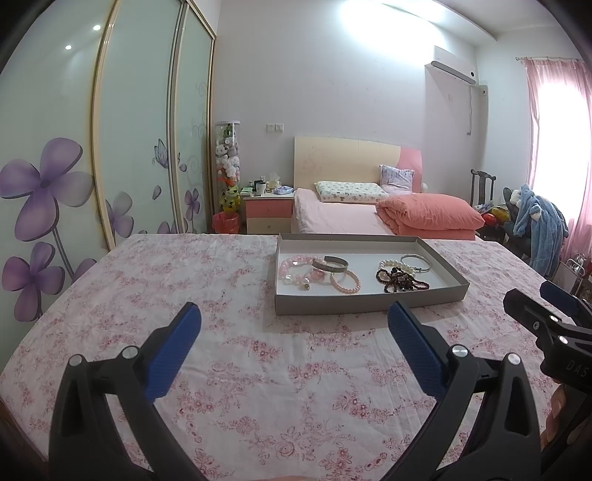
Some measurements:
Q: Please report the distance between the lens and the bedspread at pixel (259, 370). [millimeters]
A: It's about 213mm away.
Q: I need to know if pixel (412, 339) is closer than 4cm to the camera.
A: Nope
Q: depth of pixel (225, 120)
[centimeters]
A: I'd say 202.7cm.
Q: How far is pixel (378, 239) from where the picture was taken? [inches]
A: Around 18.9in.
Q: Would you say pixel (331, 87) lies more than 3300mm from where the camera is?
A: Nope
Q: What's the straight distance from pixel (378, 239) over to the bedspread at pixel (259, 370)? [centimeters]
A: 37.5cm
